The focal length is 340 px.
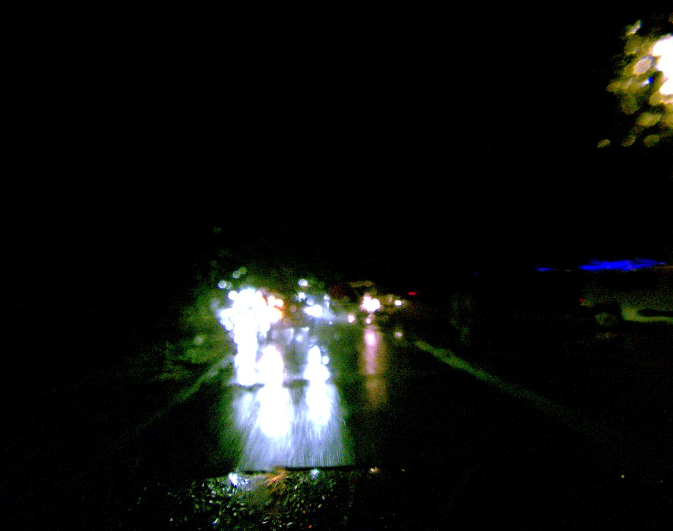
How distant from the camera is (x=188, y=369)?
279 inches

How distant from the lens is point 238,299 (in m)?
24.8

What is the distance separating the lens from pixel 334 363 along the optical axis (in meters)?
7.62

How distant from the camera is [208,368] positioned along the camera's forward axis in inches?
285

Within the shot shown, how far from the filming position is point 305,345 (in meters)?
11.6

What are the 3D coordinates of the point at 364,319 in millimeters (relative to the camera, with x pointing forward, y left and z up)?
(14488, -1146, -2319)

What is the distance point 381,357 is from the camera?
8.11 m

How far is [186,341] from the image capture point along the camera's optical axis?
467 inches

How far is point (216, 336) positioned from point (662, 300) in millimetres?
13791

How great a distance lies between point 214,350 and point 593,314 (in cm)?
1131

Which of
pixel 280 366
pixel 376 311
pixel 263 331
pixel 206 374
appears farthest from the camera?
pixel 376 311

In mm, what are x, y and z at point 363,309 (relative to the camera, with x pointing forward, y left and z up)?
(14699, -1137, -1918)

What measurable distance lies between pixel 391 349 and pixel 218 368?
14.3ft

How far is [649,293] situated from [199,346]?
13407 mm

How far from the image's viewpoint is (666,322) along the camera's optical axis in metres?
8.64

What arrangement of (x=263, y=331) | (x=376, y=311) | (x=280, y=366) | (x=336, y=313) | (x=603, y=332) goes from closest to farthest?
(x=280, y=366) < (x=603, y=332) < (x=263, y=331) < (x=376, y=311) < (x=336, y=313)

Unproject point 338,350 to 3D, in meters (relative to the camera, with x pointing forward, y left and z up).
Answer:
(9.32, -0.01, -2.33)

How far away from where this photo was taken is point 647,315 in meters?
8.99

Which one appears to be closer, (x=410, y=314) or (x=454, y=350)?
(x=454, y=350)

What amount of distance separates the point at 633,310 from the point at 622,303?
318 millimetres

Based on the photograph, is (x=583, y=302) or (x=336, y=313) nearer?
(x=583, y=302)

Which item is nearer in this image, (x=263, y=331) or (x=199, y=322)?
(x=263, y=331)

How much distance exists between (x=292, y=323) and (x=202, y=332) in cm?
464
